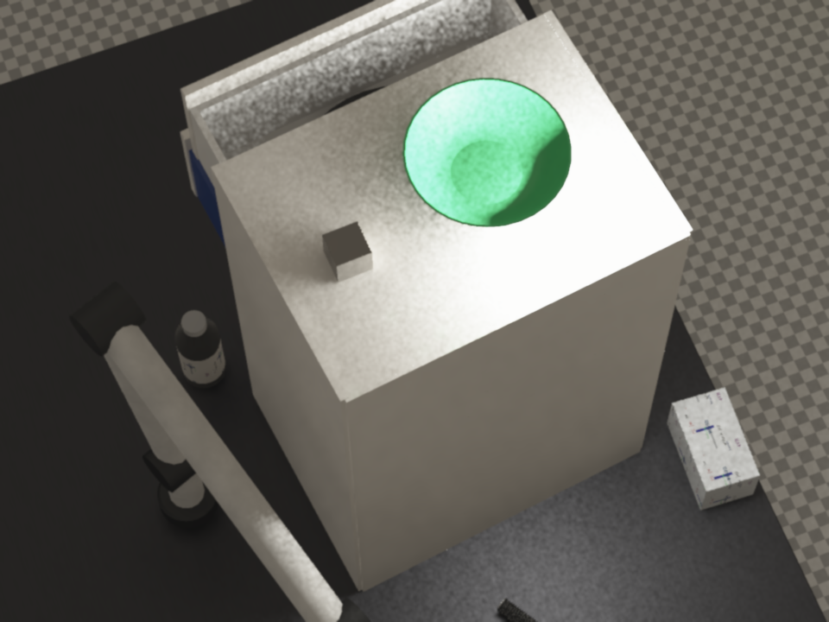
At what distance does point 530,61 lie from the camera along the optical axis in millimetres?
2436

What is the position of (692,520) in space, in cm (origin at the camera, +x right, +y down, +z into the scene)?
(34.6, 26.0, 288.0)

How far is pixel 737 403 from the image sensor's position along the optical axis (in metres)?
3.945

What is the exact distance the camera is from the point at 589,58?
13.857 ft

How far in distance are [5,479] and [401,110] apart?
2.687ft

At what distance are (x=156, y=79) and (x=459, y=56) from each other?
0.810m

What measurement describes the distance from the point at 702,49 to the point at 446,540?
1660 mm

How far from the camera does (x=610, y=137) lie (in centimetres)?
239.9

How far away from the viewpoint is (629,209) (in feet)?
7.757

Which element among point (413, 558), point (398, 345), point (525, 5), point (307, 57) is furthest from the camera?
point (525, 5)

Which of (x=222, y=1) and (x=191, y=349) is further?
(x=222, y=1)

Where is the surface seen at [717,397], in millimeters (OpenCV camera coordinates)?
(375, 107, 2873)

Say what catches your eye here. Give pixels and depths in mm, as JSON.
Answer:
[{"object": "bowl", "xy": [487, 152], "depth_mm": 2388}, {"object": "bottle", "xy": [199, 350], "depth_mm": 2858}]

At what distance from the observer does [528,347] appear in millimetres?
2400

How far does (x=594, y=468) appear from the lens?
9.460 feet

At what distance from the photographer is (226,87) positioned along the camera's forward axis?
246.0 cm

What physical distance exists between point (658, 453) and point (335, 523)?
17.21 inches
